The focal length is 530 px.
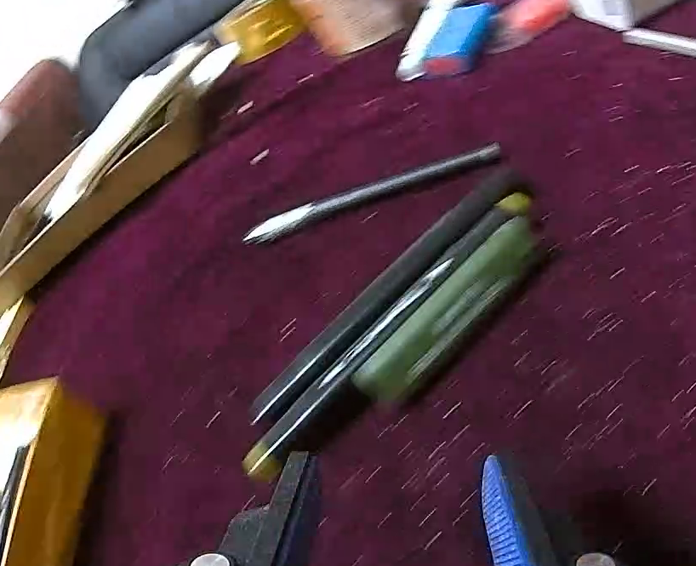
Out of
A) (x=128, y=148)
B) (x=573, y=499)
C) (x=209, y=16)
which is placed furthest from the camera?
(x=209, y=16)

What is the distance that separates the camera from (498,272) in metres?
0.185

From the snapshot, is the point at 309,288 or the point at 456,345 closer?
the point at 456,345

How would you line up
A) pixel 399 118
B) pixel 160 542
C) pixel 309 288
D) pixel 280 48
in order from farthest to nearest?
pixel 280 48
pixel 399 118
pixel 309 288
pixel 160 542

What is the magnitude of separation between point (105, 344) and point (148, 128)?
209 millimetres

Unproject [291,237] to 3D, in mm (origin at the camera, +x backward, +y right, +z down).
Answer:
(-288, -31, -26)

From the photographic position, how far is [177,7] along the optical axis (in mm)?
1342

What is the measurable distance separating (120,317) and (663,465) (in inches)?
13.25

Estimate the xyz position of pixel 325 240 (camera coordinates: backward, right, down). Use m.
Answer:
(-0.271, -0.012, -0.022)

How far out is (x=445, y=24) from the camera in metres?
0.322

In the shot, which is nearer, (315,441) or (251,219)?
(315,441)

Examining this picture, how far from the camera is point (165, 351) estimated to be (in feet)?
0.955

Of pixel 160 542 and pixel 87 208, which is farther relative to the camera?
pixel 87 208

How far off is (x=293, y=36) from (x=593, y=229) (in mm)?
430

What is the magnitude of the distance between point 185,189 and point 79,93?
5.183 feet

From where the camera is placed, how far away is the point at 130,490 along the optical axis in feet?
0.786

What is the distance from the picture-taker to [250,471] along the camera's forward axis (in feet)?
0.679

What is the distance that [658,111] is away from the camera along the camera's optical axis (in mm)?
207

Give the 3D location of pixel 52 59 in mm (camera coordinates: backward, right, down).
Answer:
(-1637, -1136, -873)

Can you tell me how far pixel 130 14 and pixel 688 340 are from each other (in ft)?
5.699

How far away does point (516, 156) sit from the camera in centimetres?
23.6

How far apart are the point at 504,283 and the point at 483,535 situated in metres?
0.090

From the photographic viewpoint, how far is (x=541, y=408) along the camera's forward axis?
0.524 ft
